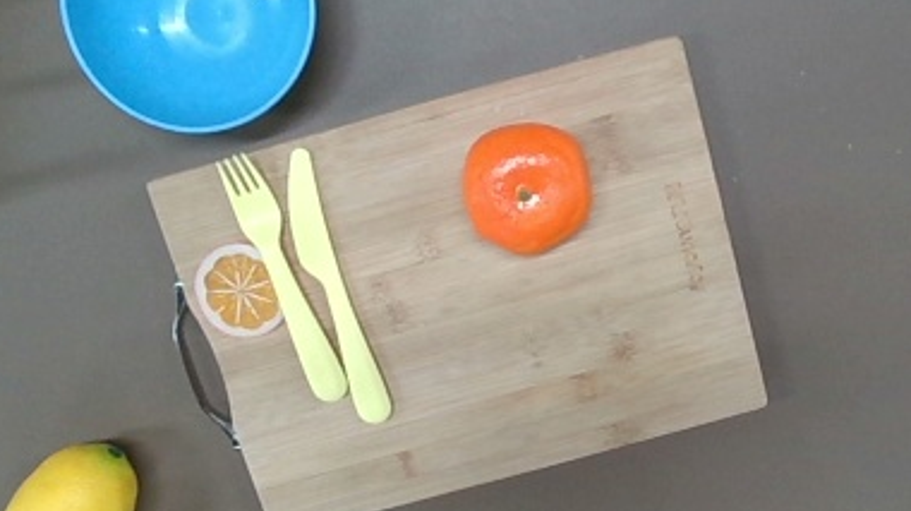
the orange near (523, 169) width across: 2.7 inches
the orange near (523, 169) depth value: 19.7 inches
